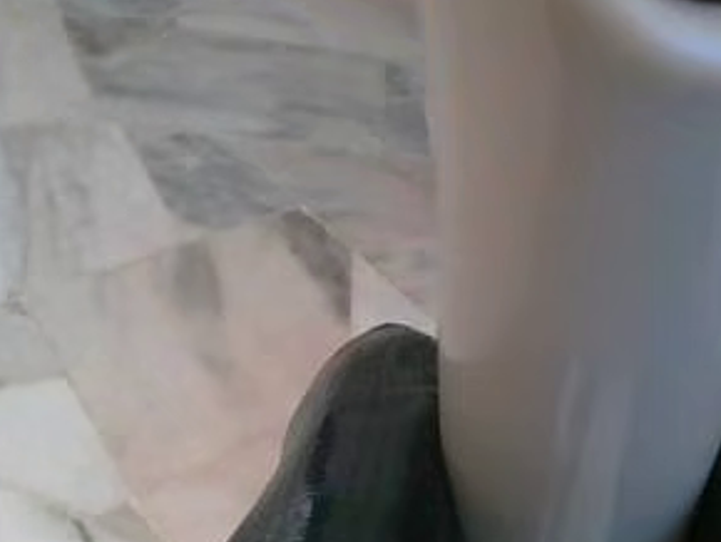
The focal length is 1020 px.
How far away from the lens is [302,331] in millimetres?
1214

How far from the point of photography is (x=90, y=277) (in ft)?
3.951

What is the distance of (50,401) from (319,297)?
1.149ft

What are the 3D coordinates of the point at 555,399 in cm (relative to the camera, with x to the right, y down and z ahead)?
(1.2, 0.8, 6.3)

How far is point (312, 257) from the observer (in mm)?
1319

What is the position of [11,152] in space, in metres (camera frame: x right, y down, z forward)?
(-0.439, -0.148, 1.342)

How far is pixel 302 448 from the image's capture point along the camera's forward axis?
0.073m

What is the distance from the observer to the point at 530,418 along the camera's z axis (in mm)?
65

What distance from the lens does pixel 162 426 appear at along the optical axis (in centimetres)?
106.8

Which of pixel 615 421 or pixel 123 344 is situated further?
pixel 123 344

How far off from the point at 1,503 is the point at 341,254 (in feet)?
1.761

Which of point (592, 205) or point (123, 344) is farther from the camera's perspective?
point (123, 344)

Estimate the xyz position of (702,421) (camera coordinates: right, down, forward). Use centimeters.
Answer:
(2.3, 1.0, 6.5)

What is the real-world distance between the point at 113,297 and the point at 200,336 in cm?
11.1

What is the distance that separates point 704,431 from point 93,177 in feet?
4.366

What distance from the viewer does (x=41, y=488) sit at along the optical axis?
3.234 feet

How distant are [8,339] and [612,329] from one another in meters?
1.123

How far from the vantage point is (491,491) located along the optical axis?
0.071 meters

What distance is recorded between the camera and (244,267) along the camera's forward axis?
1.278 metres

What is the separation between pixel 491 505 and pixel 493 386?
0.011 metres
